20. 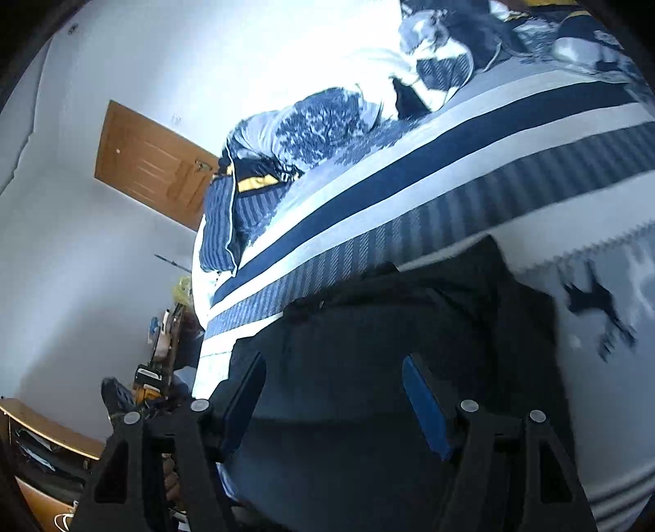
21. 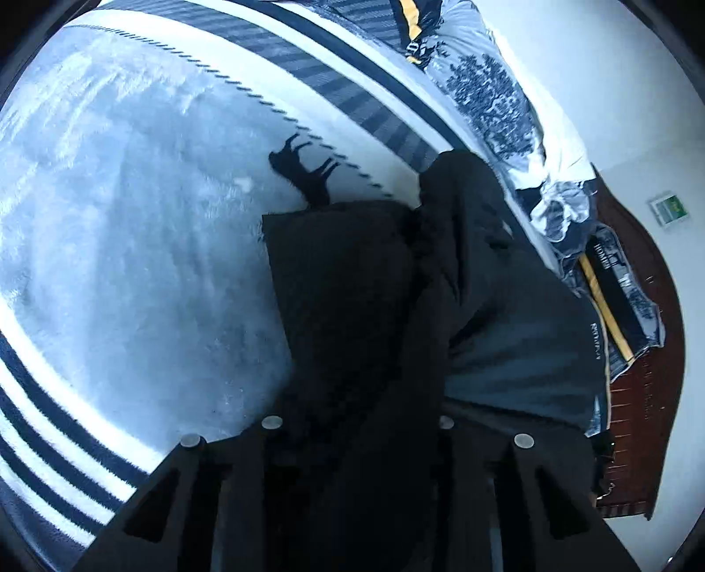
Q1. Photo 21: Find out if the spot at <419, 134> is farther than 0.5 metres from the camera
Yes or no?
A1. No.

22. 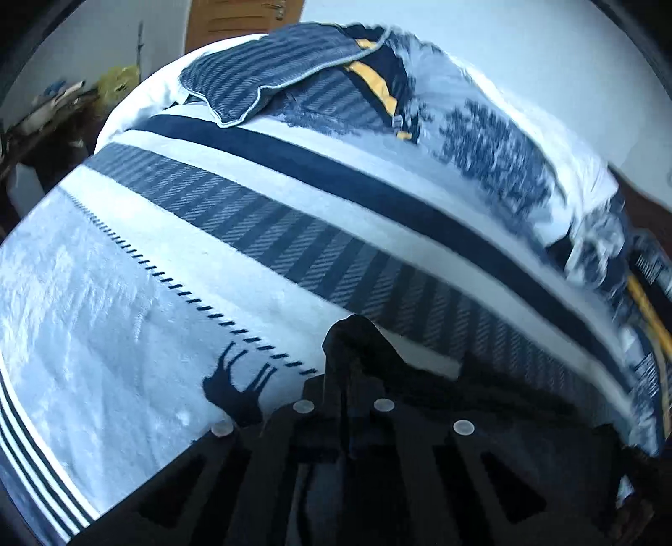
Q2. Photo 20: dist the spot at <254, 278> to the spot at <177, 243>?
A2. roughly 2.112 metres

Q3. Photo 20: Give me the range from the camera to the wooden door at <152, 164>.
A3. Depth: 1.656 metres.

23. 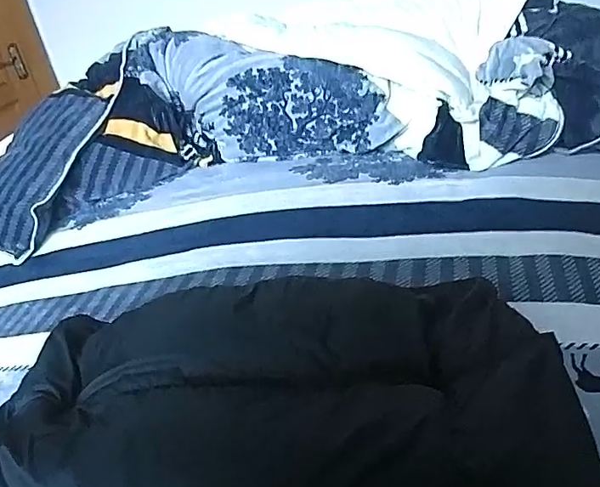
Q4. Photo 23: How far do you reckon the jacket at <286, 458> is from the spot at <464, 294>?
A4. About 0.241 metres apart.

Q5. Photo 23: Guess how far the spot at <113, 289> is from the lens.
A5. The camera is 0.748 metres from the spot at <113, 289>.

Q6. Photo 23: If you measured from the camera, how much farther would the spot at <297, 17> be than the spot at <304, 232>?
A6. Roughly 0.345 metres farther from the camera.

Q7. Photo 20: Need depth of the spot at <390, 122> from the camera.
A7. Roughly 0.550 metres from the viewpoint.

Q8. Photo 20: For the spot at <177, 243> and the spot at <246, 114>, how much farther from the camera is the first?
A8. The gap is 0.829 metres.

